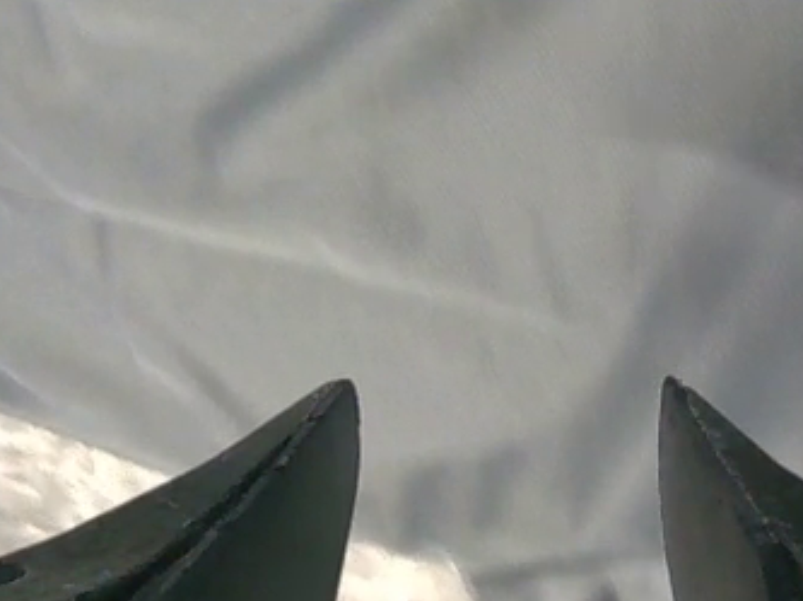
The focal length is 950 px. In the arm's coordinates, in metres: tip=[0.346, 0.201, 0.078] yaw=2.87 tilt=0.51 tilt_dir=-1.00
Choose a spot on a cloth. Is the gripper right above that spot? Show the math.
Cloth: at (505, 73)
Going straight down, the gripper lands at: (635, 229)
Gap right in the picture ~ -0.029 m
Gap up in the picture ~ 0.030 m
Picture right, in the arm's axes = (cos(yaw), sin(yaw)) = (cos(2.87), sin(2.87)) = (-0.963, 0.268)
Picture up, in the arm's axes = (-sin(yaw), cos(yaw)) = (-0.268, -0.963)
Move = gap right * picture right + gap up * picture up = -0.029 * (-0.963, 0.268) + 0.030 * (-0.268, -0.963) = (0.020, -0.037) m
Goal = tip + move = (0.346, 0.201) + (0.020, -0.037) = (0.366, 0.164) m
Length of the move = sqrt(0.020**2 + (-0.037)**2) = 0.042 m
Lined up (within 0.02 m)? 0.042 >= 0.02, so no
